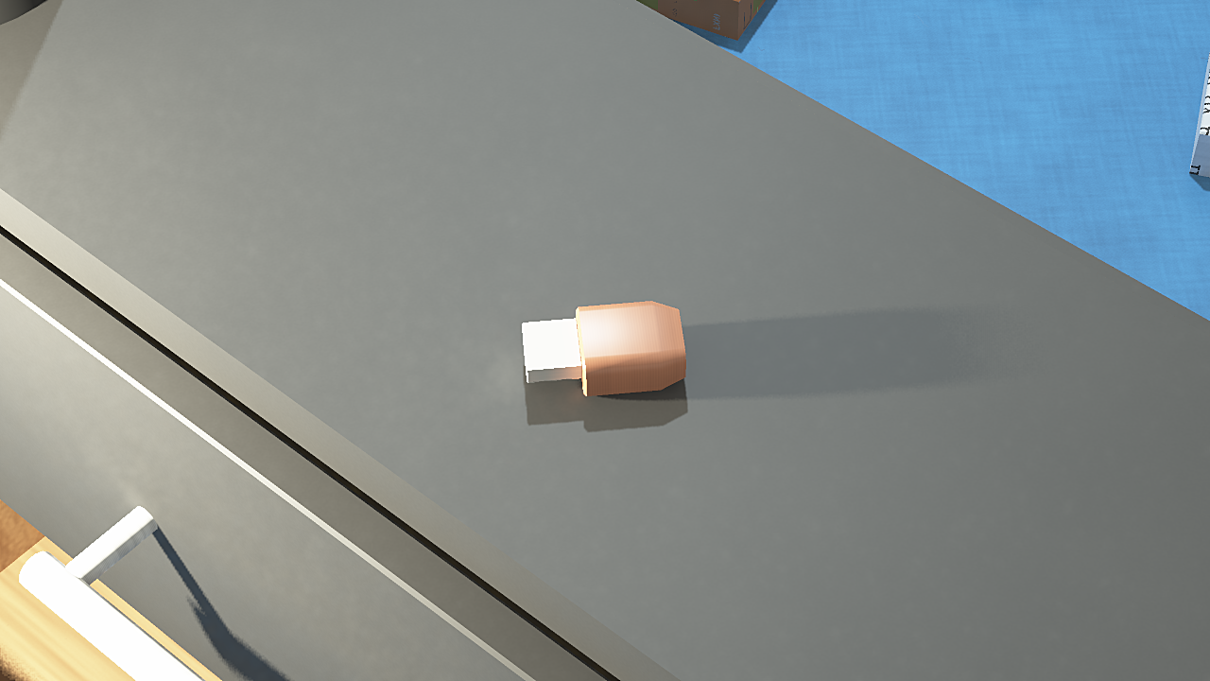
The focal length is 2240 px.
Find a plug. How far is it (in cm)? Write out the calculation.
Position in the image: (609, 348)
Edge pixels: (525, 356), (683, 343)
Span in pixels = sqrt((683 - 525)**2 + (356 - 343)**2) = 159 px
True span ~ 3.6 cm
Depth = focal length * true span / span in pixels = 2240 * 3.6 / 159 = 50.7 cm
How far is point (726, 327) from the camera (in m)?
0.524
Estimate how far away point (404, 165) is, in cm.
56.1
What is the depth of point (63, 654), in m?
0.827
